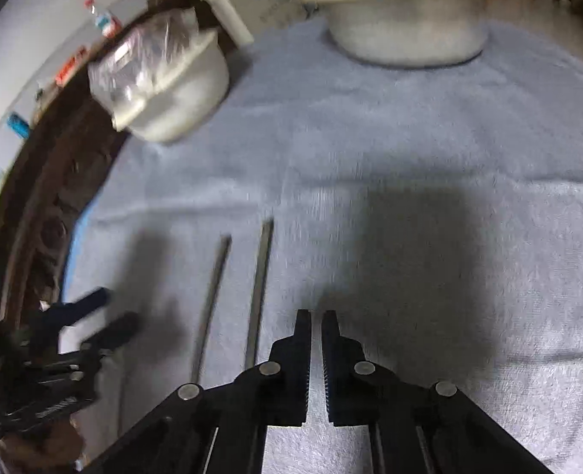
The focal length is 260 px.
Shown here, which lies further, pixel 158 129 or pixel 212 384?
pixel 158 129

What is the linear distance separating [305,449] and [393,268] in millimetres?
117

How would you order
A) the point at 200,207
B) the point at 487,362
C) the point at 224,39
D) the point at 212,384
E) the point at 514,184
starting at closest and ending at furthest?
the point at 487,362 < the point at 514,184 < the point at 212,384 < the point at 200,207 < the point at 224,39

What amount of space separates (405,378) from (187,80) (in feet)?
1.10

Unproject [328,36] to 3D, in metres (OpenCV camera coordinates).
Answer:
(0.045, -0.283, 0.286)

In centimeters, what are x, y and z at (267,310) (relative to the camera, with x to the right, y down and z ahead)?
(-1.5, 4.5, 15.8)

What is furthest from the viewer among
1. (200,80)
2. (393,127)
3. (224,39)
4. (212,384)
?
(224,39)

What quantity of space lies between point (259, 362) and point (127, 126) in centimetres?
31.0

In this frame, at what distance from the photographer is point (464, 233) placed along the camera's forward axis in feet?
0.41

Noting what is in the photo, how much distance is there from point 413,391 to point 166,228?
9.62 inches

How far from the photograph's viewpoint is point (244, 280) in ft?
0.57

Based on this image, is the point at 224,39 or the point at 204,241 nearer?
the point at 204,241

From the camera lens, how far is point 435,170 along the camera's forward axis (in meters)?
0.15

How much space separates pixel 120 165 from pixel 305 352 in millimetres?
466

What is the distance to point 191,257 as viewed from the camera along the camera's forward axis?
20.6 cm

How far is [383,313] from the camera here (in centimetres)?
12.8

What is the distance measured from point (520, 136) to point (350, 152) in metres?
0.14

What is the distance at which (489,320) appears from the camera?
0.331ft

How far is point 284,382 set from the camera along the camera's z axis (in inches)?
3.03

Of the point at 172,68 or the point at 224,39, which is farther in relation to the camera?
the point at 224,39

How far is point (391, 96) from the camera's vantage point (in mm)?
188

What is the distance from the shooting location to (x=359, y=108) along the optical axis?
0.646 feet

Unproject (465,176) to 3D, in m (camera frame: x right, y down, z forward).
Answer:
(0.109, -0.040, 0.136)
